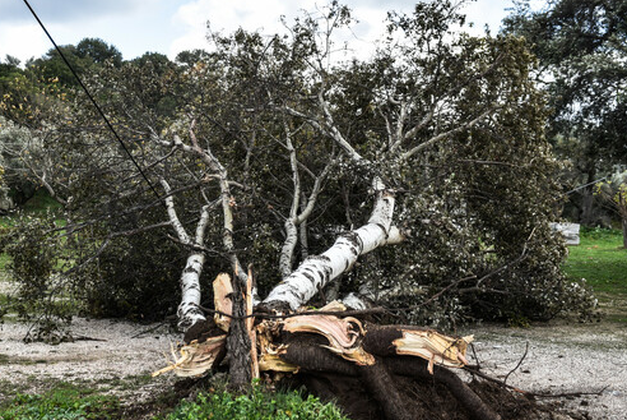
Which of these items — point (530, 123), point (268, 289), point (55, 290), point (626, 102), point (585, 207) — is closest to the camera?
point (55, 290)

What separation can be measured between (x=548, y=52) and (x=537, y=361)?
9.85m

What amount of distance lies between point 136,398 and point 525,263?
6.27 meters

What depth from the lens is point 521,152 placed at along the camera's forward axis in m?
9.54

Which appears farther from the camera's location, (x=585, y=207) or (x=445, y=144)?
(x=585, y=207)

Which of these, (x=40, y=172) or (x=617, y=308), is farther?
(x=40, y=172)

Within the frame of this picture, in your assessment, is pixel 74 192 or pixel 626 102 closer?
pixel 74 192

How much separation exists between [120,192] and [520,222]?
19.9ft

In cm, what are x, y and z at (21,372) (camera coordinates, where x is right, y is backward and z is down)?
(-303, -611, 168)

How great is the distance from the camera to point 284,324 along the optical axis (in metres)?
4.77

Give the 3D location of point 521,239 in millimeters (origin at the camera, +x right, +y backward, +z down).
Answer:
(3349, -9275, 470)

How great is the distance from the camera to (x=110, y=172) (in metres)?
8.96

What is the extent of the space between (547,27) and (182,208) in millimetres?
10929

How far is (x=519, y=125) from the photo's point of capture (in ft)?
31.6

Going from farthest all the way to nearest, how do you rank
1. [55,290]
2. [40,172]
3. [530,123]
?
[40,172]
[530,123]
[55,290]

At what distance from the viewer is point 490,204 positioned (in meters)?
9.43

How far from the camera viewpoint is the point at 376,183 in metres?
8.32

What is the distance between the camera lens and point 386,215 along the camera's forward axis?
790 cm

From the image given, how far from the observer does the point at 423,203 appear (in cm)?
811

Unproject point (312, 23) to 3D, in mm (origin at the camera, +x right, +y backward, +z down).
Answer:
(-6, -9381, -2953)

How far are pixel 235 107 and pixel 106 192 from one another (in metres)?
2.42

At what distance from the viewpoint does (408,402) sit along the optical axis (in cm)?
449

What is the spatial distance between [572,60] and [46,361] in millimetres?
12201
